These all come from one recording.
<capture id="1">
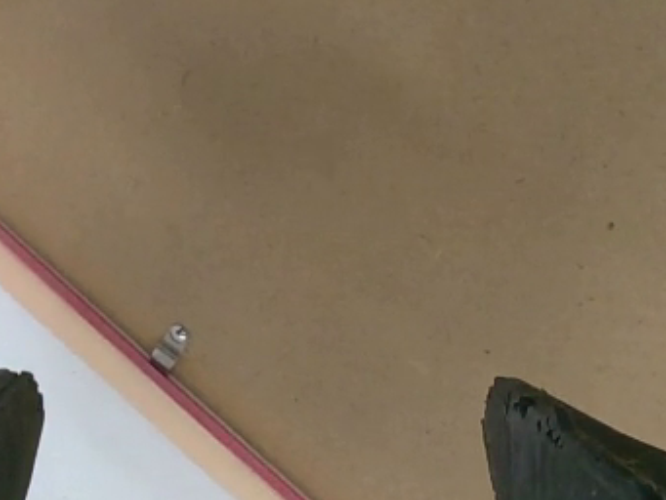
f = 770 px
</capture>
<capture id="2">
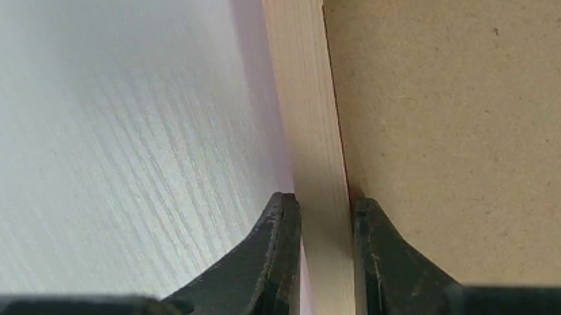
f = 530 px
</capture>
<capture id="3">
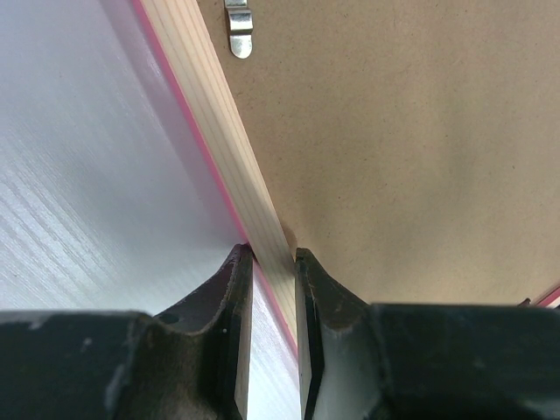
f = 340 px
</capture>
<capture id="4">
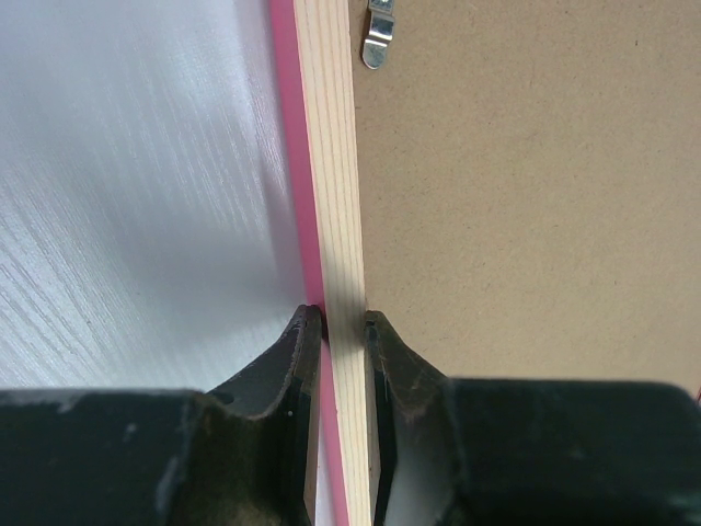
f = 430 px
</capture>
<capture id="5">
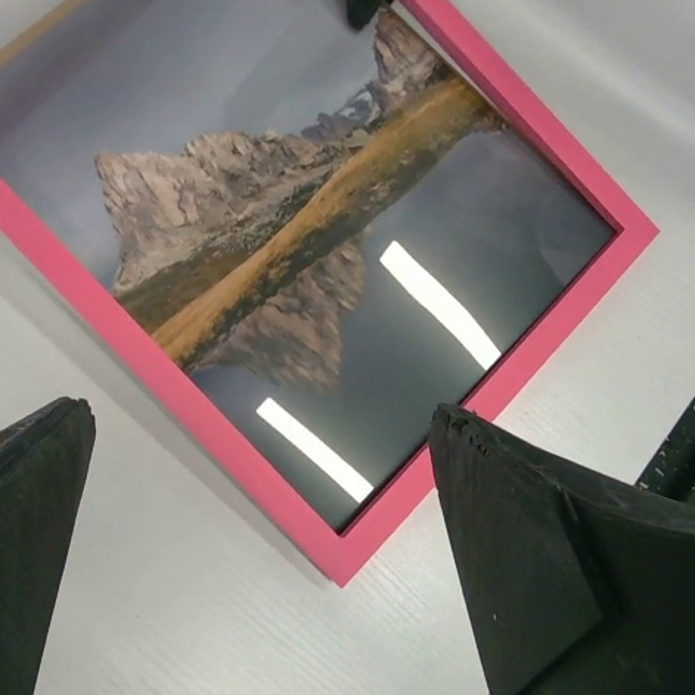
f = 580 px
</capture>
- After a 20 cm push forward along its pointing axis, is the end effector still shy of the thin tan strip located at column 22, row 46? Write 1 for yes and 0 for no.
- 1
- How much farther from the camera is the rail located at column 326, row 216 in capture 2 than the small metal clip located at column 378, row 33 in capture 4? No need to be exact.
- 3 cm
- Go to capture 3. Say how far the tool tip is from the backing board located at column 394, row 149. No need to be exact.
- 7 cm
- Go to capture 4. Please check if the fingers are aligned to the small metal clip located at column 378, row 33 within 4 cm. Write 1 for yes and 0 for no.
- 0
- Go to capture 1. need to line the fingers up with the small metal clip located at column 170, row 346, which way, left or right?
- left
